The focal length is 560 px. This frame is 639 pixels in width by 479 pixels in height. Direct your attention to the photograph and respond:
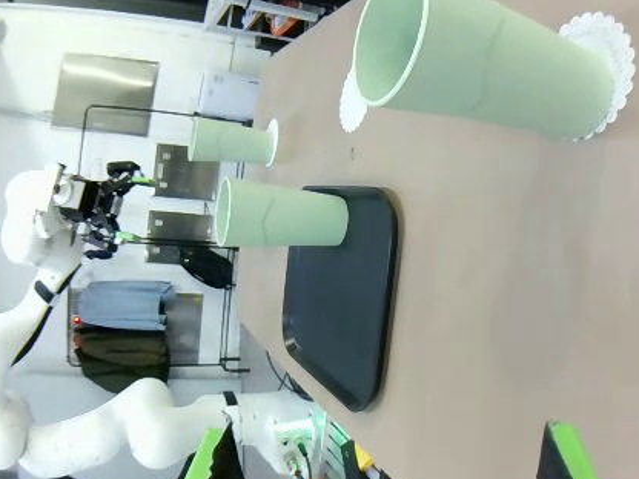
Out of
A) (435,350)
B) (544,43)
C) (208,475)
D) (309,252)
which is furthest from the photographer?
(309,252)

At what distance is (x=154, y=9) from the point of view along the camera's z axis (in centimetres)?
411.6

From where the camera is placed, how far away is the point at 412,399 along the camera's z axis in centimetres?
54.1

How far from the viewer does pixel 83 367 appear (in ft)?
13.039

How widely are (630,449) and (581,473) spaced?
0.801ft

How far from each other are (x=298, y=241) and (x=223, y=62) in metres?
3.981

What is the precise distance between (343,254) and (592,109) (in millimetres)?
426

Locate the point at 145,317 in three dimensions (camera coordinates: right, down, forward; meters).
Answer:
(-1.373, 0.586, 4.207)

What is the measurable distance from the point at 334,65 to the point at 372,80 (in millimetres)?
506

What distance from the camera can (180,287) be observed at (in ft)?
14.535

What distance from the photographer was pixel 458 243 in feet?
1.607

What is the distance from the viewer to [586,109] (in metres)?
0.332

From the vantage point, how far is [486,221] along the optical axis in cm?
45.6

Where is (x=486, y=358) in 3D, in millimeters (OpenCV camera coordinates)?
(137, 98, 439)

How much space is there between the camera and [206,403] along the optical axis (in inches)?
43.10

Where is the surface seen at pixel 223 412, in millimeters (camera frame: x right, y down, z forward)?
(-200, 346, 1086)

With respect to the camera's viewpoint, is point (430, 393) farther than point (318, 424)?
No

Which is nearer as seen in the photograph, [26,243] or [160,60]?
[26,243]

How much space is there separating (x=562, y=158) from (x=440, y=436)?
0.905 ft

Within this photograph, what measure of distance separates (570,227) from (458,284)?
0.457ft

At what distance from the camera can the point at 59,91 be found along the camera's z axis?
12.801 ft

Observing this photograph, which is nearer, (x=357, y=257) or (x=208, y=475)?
(x=208, y=475)

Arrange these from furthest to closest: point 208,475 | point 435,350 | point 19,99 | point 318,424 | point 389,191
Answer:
point 19,99 > point 318,424 > point 389,191 > point 435,350 > point 208,475
